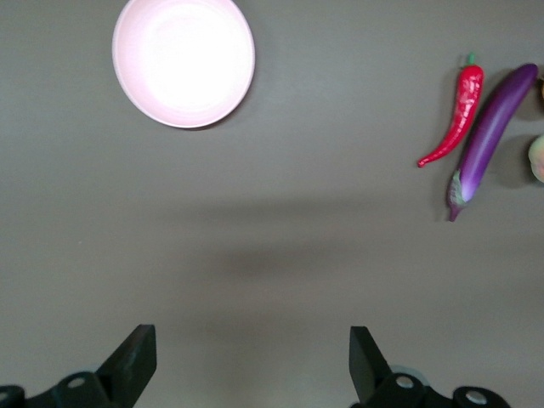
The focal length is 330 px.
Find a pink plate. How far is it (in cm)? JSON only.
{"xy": [184, 53], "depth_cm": 47.8}
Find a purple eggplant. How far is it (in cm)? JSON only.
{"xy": [507, 97], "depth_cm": 46.5}
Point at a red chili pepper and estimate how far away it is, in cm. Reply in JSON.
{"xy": [471, 76], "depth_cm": 47.0}
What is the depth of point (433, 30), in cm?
47.9
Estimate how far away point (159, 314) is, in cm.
56.9
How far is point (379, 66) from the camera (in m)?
0.489
